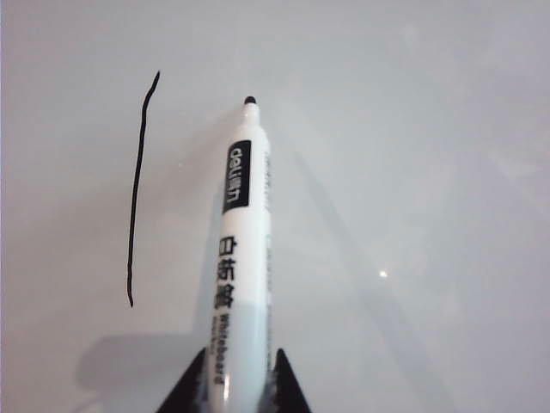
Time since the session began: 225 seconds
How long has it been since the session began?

It has been 225 seconds since the session began.

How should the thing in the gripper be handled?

Hold it firmly by the barrel and press its tip only lightly on the surface.

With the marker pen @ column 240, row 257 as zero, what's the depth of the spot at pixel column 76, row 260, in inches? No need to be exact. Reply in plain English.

Something like 5 inches.

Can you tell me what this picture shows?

A white whiteboard marker with a black tip is held in a dark gripper over a pale, glossy surface, with a single black line to its left.

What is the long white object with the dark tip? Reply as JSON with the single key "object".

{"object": "whiteboard marker"}

